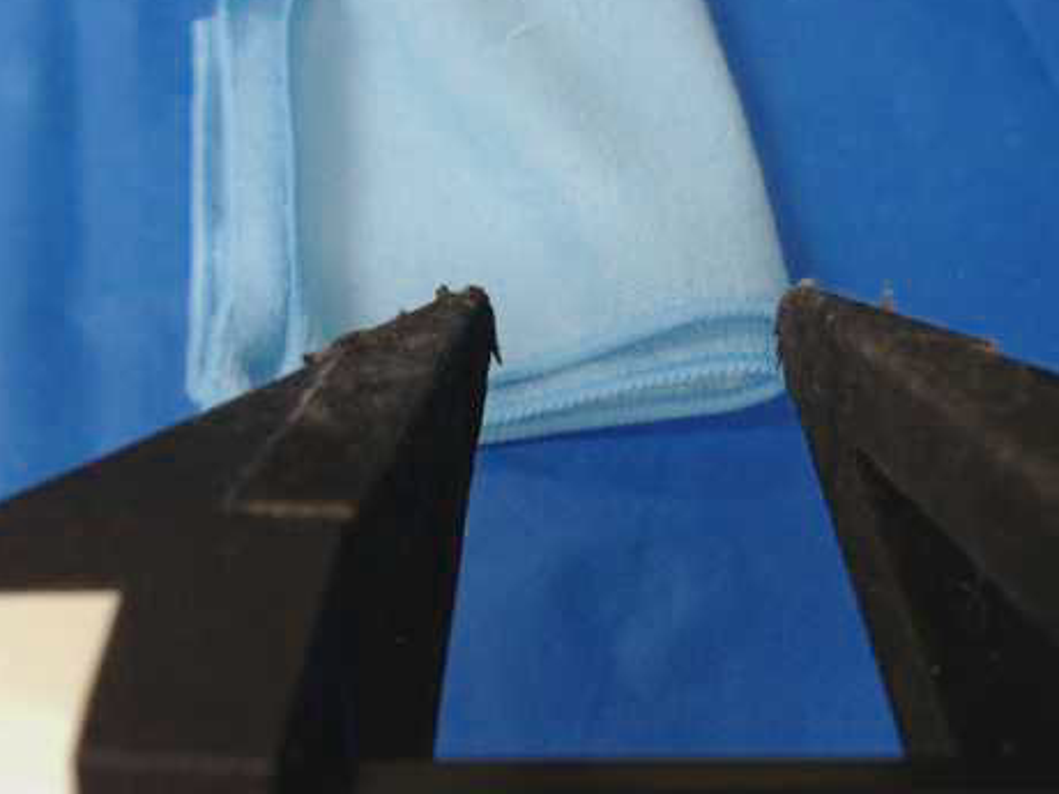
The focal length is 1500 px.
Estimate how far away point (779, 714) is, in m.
0.311
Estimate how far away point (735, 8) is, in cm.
44.3
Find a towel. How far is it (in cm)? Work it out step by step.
Position in the image: (514, 125)
Opposite edges: (194, 212), (761, 173)
Size in pixels = sqrt((761 - 194)^2 + (212 - 173)^2) = 568 px
Real size: about 14.8 cm
Distance = focal length * real size / size in pixels = 1500 * 14.8 / 568 = 39.1 cm
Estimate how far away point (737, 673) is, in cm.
31.7
